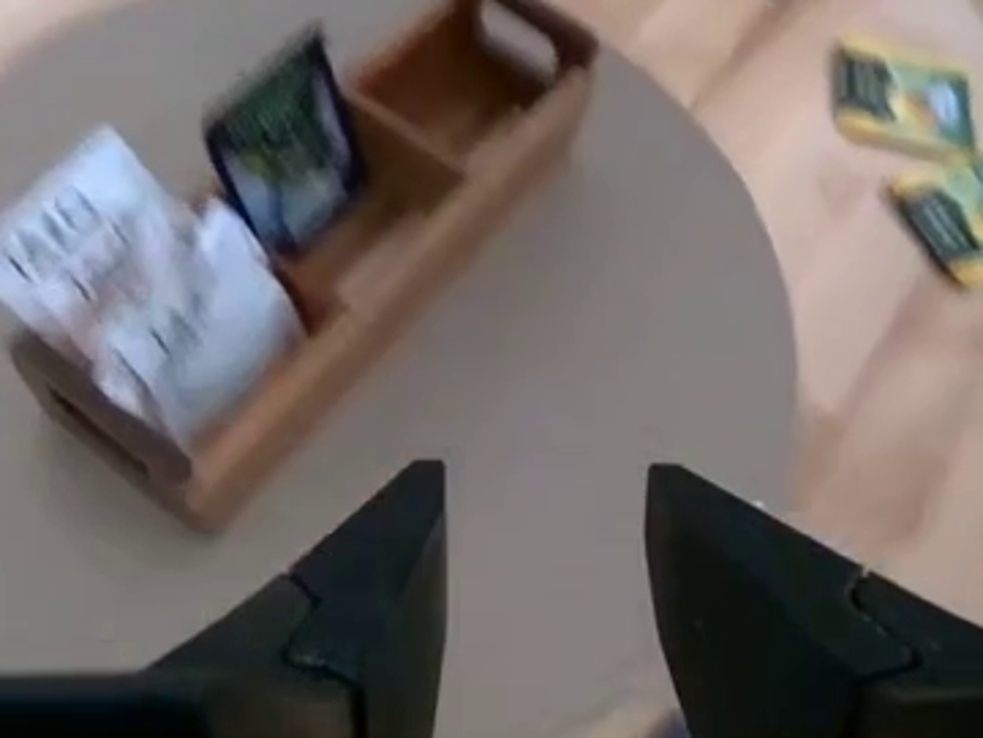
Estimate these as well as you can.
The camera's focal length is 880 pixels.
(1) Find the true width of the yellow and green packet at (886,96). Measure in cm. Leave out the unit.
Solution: 7.7
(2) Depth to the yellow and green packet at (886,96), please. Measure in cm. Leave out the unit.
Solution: 46.2
